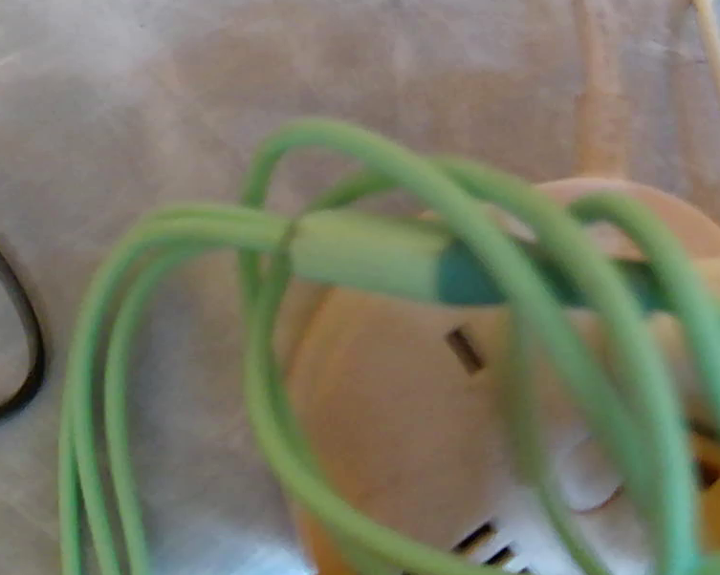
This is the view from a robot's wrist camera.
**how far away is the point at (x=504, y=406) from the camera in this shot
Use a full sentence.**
The distance from the camera to the point at (x=504, y=406) is 0.093 metres.

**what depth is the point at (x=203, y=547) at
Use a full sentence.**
The distance from the camera to the point at (x=203, y=547) is 0.113 metres.

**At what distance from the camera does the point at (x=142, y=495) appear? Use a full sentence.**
In camera coordinates, the point at (x=142, y=495) has a depth of 0.109 metres.

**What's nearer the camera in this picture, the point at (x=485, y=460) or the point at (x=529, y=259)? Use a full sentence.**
Measured from the camera, the closer of the point at (x=485, y=460) and the point at (x=529, y=259) is the point at (x=529, y=259).

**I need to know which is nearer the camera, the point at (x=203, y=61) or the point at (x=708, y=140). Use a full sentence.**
For the point at (x=203, y=61) versus the point at (x=708, y=140), closer to the camera is the point at (x=203, y=61).

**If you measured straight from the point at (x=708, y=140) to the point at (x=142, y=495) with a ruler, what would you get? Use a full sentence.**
Measured point to point, the point at (x=708, y=140) and the point at (x=142, y=495) are 0.182 metres apart.

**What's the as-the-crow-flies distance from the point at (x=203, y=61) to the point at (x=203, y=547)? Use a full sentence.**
The distance of the point at (x=203, y=61) from the point at (x=203, y=547) is about 0.093 metres.

